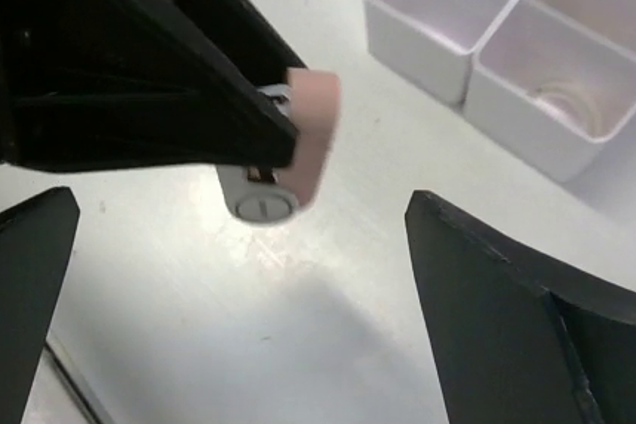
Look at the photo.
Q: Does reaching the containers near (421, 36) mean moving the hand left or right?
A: Right.
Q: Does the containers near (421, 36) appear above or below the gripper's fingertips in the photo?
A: Above.
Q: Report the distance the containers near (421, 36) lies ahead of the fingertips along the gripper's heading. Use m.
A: 0.225 m.
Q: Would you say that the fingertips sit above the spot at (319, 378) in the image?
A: Yes.
